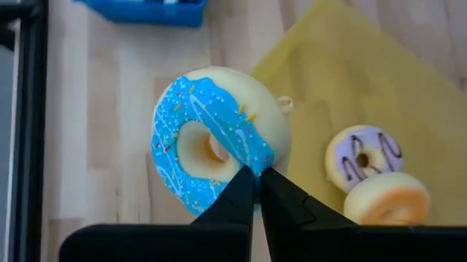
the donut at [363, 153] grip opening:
0.056 metres
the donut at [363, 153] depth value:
0.265 metres
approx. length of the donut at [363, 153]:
0.080 metres
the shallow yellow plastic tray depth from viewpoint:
0.301 metres
